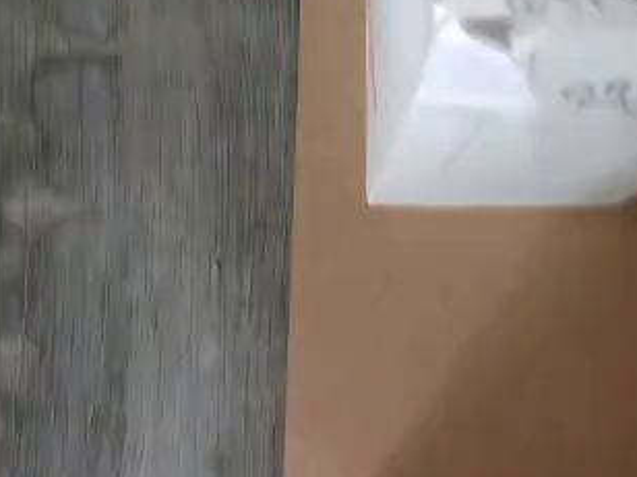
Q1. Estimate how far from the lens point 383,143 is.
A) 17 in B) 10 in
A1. B)

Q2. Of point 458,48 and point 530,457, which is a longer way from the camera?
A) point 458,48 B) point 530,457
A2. B)

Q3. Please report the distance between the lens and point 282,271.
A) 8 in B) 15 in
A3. B)

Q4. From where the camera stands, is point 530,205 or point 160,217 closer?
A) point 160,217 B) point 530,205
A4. B)

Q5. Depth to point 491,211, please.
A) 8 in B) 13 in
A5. B)

